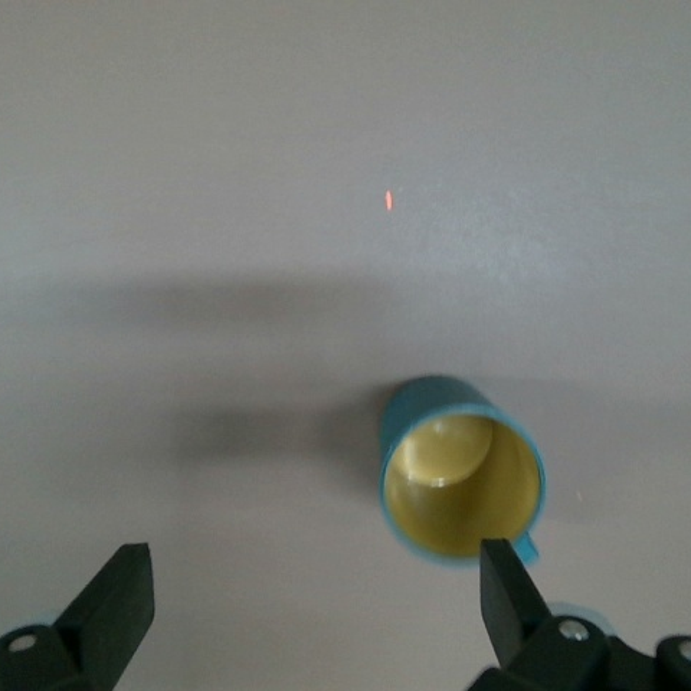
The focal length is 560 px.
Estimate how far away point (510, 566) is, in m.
0.130
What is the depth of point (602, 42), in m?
0.334
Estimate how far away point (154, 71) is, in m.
0.342
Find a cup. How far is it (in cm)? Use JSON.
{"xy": [462, 471], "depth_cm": 36.9}
